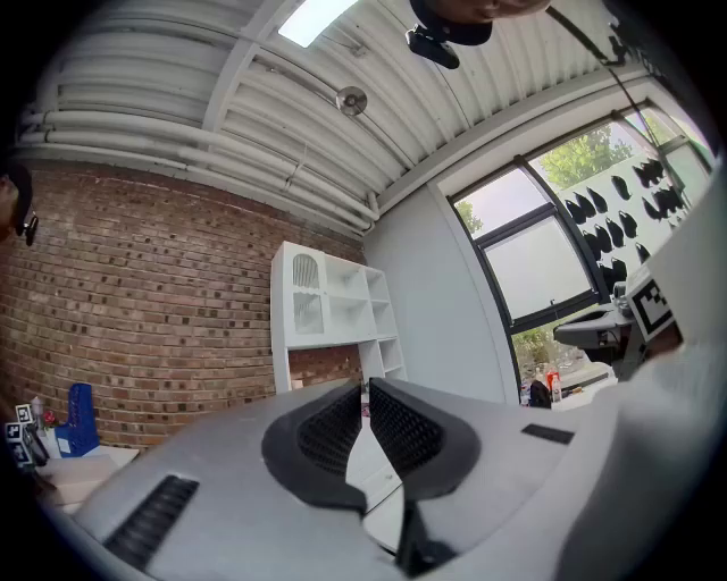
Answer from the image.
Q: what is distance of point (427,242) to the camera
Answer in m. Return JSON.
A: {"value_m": 1.56}
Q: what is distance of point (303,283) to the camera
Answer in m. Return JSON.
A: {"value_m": 1.01}
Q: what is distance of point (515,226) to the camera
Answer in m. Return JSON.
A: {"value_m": 1.26}
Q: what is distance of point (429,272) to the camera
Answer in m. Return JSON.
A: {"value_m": 1.50}
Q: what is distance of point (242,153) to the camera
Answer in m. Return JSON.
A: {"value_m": 0.85}
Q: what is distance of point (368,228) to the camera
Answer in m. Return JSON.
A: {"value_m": 1.94}
